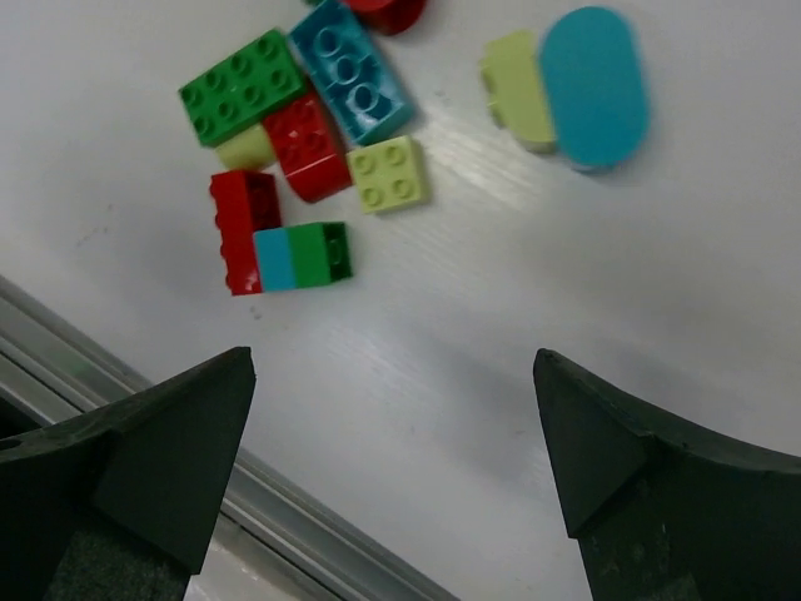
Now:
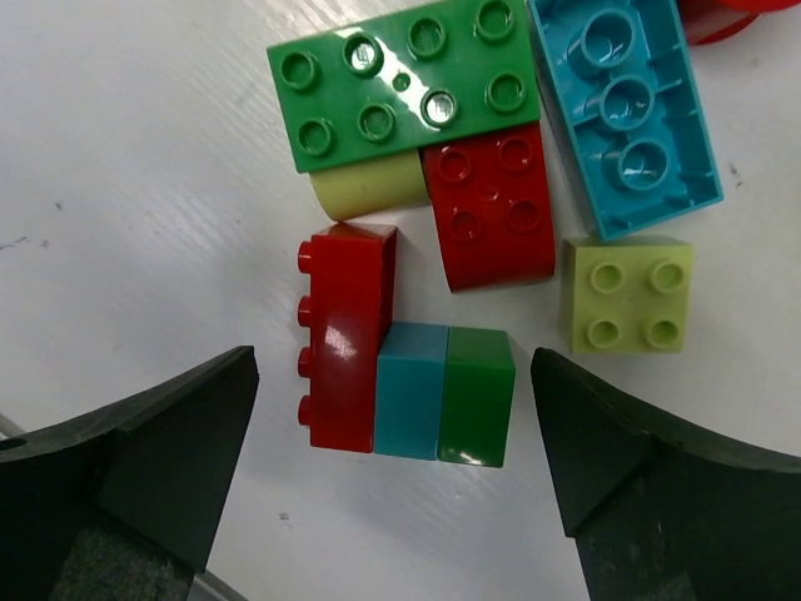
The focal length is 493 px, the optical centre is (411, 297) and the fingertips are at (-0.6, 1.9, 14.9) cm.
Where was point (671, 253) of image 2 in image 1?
[392, 142]
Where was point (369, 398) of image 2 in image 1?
[255, 262]
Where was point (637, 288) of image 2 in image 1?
[381, 165]
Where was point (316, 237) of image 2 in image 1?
[213, 176]
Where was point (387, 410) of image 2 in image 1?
[264, 266]
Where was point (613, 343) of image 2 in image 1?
[377, 200]
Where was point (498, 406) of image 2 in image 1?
[318, 249]
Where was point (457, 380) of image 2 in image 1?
[295, 238]
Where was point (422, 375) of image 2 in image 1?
[277, 242]
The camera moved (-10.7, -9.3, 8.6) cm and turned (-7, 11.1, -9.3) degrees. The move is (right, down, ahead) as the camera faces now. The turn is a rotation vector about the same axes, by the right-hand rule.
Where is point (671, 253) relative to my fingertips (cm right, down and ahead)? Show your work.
Same point in image 1: (392, 142)
Lens distortion: small
With the camera's turn undone = (392, 142) rotated by (7, -11.1, 9.3) degrees = (324, 59)
Shift in x = 324 - 671 = -347 px
Pixels from centre = 324 - 411 = -87 px
Depth = (focal length * move right - pixels from centre * move ahead) / shift = (493 * (-10.7) - (-87) * 8.6) / (-347) = (-5275.1 - (-748.2)) / (-347) = -4526.9 / (-347) = 13.0 cm
Right of the camera = (x - centre x) * depth / focal length = (671 - 411) * 13.0 / 493 = 6.9 cm
Down from the camera = (y - centre y) * depth / focal length = (253 - 297) * 13.0 / 493 = -1.2 cm
Offset = (right, down, depth) - fingertips = (6.9, -1.2, 13.0) - (-0.6, 1.9, 14.9) = (7.5, -3.1, -1.9) cm
Would the fingertips close on that exact spot? no
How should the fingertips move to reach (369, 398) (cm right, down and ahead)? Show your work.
Same point in image 1: (255, 262)
Lens distortion: small
With the camera's turn undone = (255, 262) rotated by (7, -11.1, 9.3) degrees = (151, 159)
Shift in y = 159 - 398 = -239 px
Pixels from centre = 159 - 297 = -138 px
Depth = (focal length * move down - pixels from centre * move ahead) / shift = (493 * (-9.3) - (-138) * 8.6) / (-239) = (-4584.9 - (-1186.8)) / (-239) = -3398.1 / (-239) = 14.2 cm
Right of the camera = (x - centre x) * depth / focal length = (369 - 411) * 14.2 / 493 = -1.2 cm
Down from the camera = (y - centre y) * depth / focal length = (398 - 297) * 14.2 / 493 = 2.9 cm
Offset = (right, down, depth) - fingertips = (-1.2, 2.9, 14.2) - (-0.6, 1.9, 14.9) = (-0.6, 1.0, -0.7) cm
Would the fingertips close on that exact spot? yes
